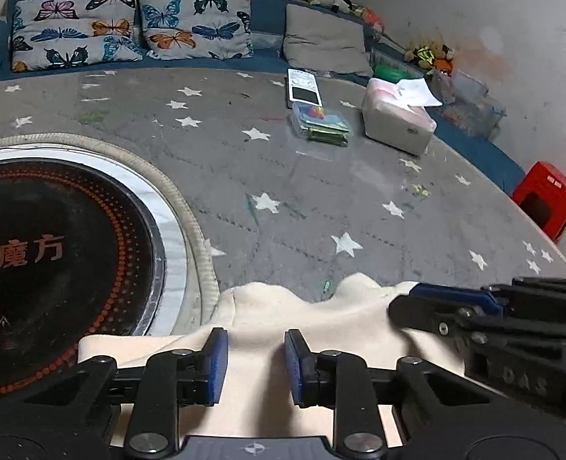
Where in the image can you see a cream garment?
(303, 321)

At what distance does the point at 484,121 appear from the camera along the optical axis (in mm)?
1774

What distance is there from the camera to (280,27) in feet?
6.476

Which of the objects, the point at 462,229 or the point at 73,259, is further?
the point at 462,229

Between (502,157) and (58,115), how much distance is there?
207.0cm

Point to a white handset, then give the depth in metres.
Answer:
(303, 85), 0.510 metres

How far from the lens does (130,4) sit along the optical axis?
1430mm

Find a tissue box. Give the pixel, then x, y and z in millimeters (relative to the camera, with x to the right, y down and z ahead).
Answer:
[397,122], at (145, -135, 436)

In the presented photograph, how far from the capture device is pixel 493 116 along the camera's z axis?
1.778 meters

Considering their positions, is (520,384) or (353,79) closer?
(520,384)

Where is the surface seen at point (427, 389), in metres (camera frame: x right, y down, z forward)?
(0.035, 0.037, 0.077)

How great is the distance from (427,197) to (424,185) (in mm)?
26

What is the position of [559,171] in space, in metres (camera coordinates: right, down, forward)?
(1.518, -0.338, 1.578)

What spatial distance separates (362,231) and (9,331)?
0.255 metres

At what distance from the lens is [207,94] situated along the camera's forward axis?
42.9cm

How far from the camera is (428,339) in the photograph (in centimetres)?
18.4

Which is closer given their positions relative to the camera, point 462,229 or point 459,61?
point 462,229

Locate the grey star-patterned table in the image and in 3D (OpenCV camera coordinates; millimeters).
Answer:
(303,207), at (17, -18, 293)

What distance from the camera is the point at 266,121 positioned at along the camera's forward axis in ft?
1.339

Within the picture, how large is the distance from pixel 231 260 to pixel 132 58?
155.6 centimetres

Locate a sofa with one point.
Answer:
[132, 65]

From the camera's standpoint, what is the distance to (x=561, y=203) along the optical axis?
1.359m

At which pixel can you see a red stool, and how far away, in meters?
(545,196), 1.420 meters
